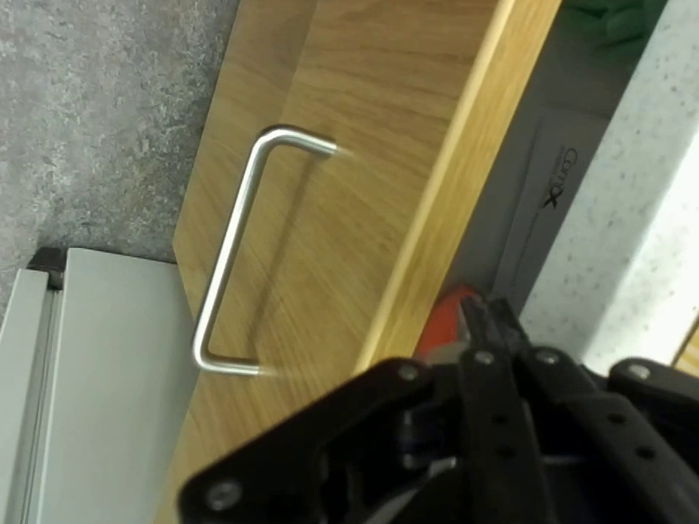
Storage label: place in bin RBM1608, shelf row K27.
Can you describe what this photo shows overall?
A black robotic gripper reaches toward an open wooden drawer with a curved metal handle. Inside the drawer are a red or orange item and something green, and a pale speckled countertop runs alongside it. A grey floor and a light-coloured cabinet or appliance can be seen on the other side.

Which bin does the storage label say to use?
The label says to use bin RBM1608.

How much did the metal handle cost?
The photo can't tell us that.

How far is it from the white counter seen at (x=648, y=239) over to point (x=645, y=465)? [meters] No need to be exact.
around 0.09 m

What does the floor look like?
Mottled grey

